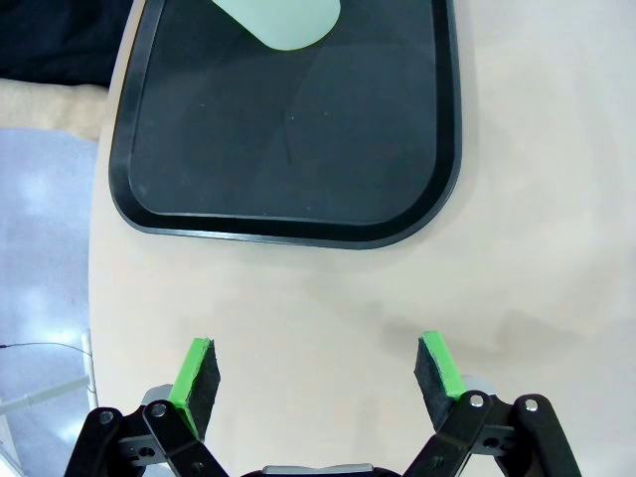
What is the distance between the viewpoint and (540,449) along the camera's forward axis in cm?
6.6

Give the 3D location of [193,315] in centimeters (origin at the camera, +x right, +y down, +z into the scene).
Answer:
(-9.1, 5.2, 24.9)

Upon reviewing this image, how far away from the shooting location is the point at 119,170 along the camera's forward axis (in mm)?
265

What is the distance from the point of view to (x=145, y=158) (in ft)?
0.862

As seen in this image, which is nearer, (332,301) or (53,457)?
(332,301)

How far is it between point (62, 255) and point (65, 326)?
0.361 meters

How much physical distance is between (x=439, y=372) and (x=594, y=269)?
144 millimetres

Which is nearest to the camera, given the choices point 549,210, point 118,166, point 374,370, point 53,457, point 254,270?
point 549,210

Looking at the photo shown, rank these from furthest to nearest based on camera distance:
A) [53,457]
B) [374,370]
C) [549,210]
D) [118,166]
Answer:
[53,457]
[118,166]
[374,370]
[549,210]

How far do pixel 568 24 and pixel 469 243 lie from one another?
17.4 cm

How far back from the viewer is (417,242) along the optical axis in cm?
20.3

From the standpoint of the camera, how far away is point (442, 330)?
197 millimetres

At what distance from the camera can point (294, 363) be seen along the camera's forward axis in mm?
225

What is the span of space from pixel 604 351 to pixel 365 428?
0.533 feet

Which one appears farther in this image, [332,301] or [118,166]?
[118,166]

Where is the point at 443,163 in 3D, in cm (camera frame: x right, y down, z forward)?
(7.1, -4.5, 19.1)

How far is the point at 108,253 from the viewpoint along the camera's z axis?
0.911 ft

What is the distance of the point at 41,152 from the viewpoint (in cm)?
158.1

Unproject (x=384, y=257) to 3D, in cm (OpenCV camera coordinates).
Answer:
(3.9, 0.8, 20.9)

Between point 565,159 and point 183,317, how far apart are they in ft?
0.919

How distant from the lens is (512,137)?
0.185 meters

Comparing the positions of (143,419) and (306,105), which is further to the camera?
(306,105)

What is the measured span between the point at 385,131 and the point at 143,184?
0.189m
